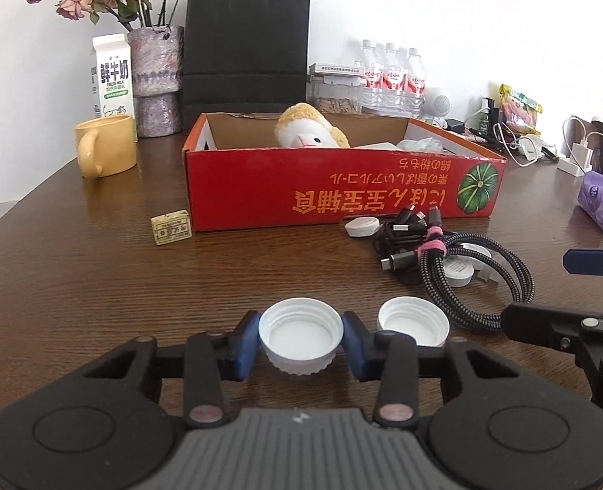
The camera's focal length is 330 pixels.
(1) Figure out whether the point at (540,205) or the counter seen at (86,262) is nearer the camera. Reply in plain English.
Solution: The counter seen at (86,262).
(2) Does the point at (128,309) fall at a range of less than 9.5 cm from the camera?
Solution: nope
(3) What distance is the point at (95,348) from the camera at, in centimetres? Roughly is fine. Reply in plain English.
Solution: It's about 15 cm away.
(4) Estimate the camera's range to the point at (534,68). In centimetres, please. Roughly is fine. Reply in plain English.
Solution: I'd estimate 75 cm.
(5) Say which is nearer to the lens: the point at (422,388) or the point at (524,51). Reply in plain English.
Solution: The point at (422,388) is closer.
